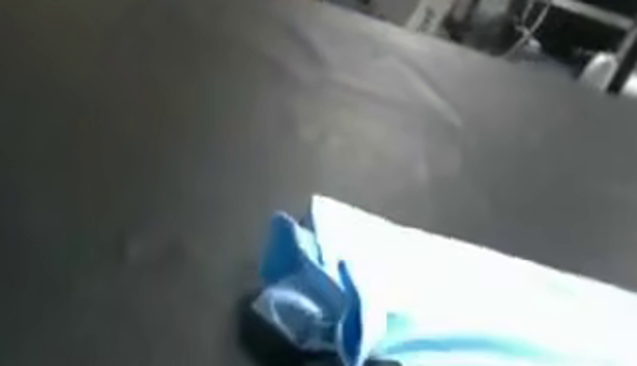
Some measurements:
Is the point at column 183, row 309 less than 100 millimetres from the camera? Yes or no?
no

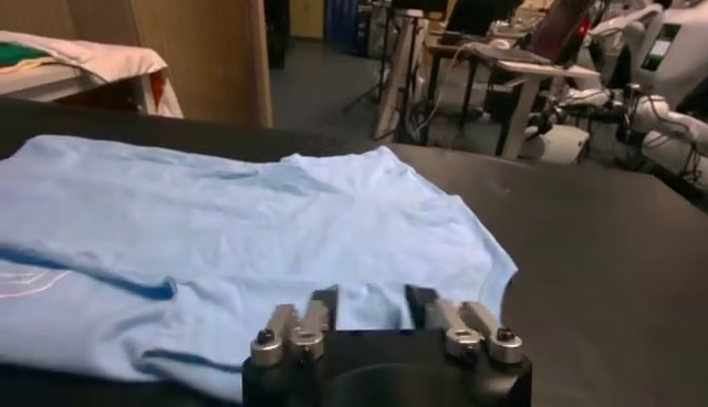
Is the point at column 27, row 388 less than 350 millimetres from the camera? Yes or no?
yes

